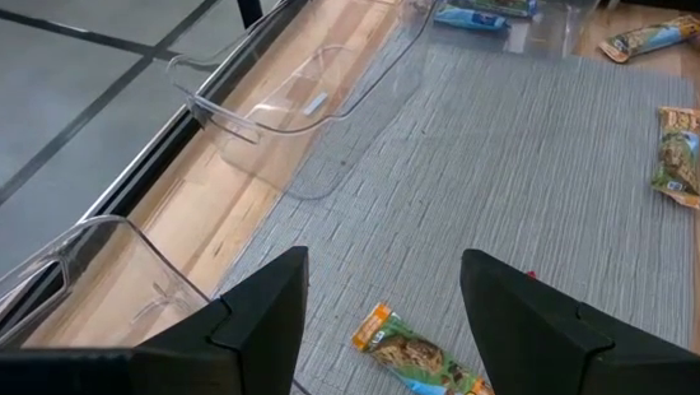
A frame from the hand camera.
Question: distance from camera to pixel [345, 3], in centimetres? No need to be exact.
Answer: Approximately 63 cm.

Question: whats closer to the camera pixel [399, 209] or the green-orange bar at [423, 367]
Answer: the green-orange bar at [423, 367]

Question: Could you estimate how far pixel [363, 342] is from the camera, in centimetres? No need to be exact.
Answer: I'd say 31 cm.

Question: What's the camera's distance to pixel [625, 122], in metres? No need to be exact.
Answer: That's 0.44 m.

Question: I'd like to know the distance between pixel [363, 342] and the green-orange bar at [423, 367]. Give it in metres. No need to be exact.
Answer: About 0.05 m.

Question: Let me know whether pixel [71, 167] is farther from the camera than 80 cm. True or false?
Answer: True

